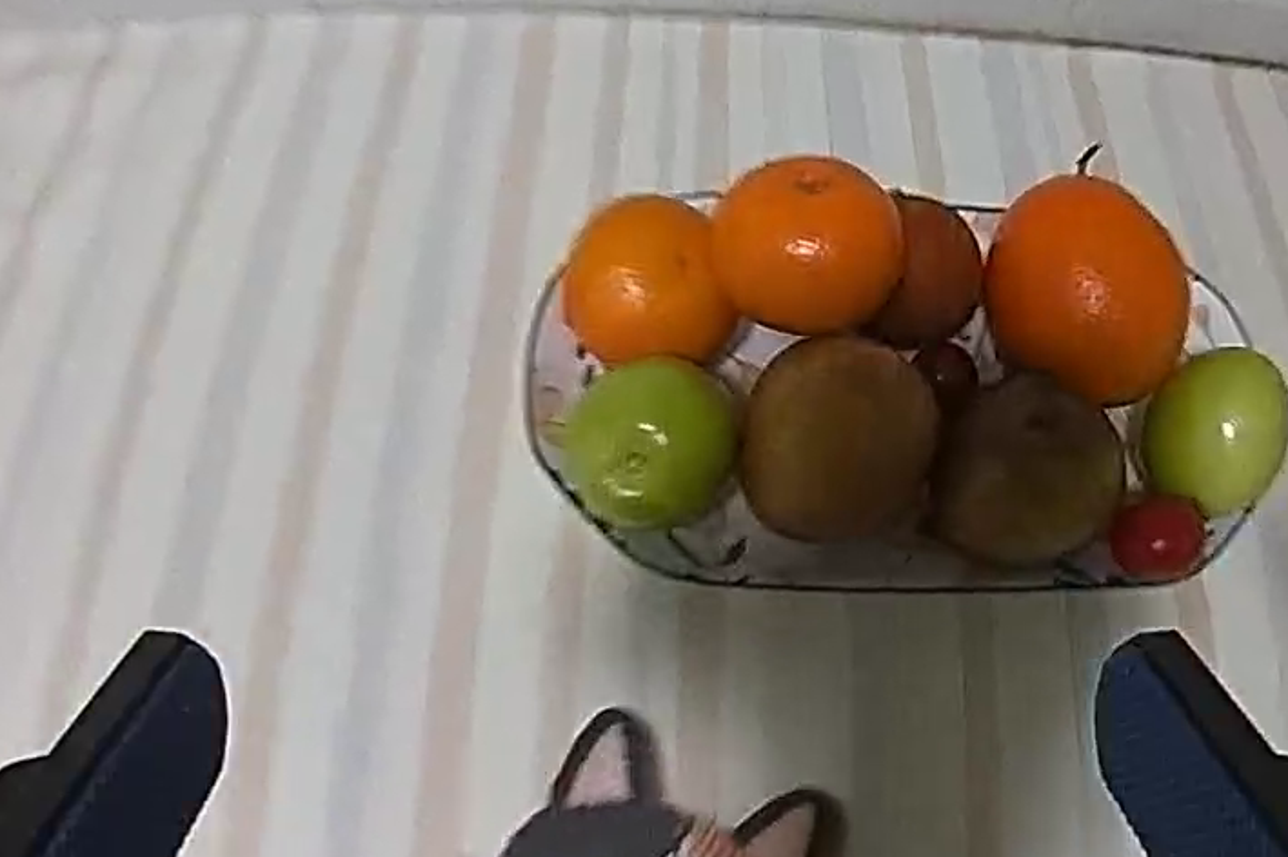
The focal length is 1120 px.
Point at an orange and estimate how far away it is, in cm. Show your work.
Location: (812, 246)
Edges: (714, 245), (903, 245)
Size in the image = 903 - 714 = 189 px
Actual size ≈ 6.0 cm
Depth = focal length * actual size / size in the image = 1120 * 6.0 / 189 = 35.6 cm
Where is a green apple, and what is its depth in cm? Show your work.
Location: (651, 434)
Edges: (564, 468), (734, 422)
Size in the image = sqrt((734 - 564)^2 + (468 - 422)^2) = 176 px
Actual size ≈ 5.3 cm
Depth = focal length * actual size / size in the image = 1120 * 5.3 / 176 = 33.7 cm
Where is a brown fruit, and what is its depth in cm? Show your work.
Location: (843, 418)
Edges: (822, 542), (857, 336)
Size in the image = sqrt((857 - 822)^2 + (542 - 336)^2) = 209 px
Actual size ≈ 6.3 cm
Depth = focal length * actual size / size in the image = 1120 * 6.3 / 209 = 33.8 cm
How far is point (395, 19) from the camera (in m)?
0.513
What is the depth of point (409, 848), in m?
0.315
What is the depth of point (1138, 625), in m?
0.357
